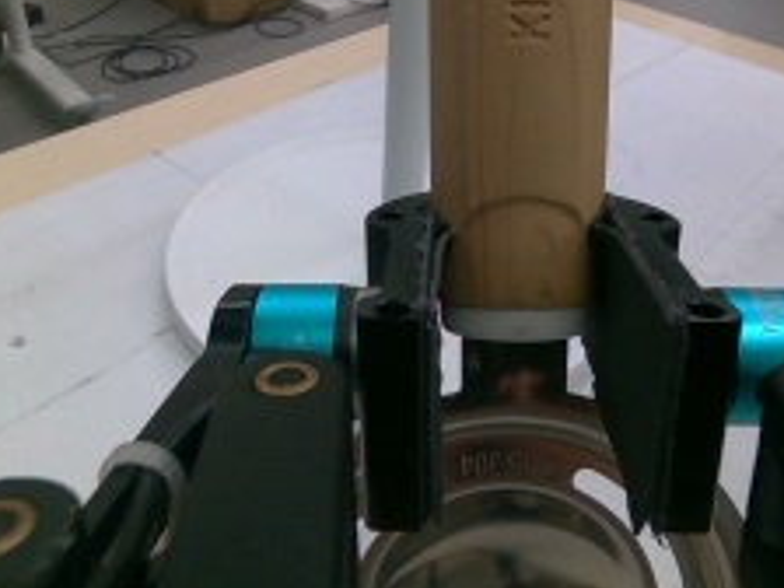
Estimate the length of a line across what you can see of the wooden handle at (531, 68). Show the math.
Actual size ≈ 2.0 cm
Opposite edges: (432, 68), (607, 68)
Size in pixels = 607 - 432 = 175 px
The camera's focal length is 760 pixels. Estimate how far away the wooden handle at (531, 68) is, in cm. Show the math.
Distance from the camera = focal length × actual size / size in pixels = 760 × 2.0 / 175 = 8.7 cm
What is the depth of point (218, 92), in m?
0.489
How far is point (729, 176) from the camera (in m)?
0.443
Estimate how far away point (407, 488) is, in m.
0.075
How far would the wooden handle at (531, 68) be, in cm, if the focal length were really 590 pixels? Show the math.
Distance from the camera = focal length × actual size / size in pixels = 590 × 2.0 / 175 = 6.7 cm
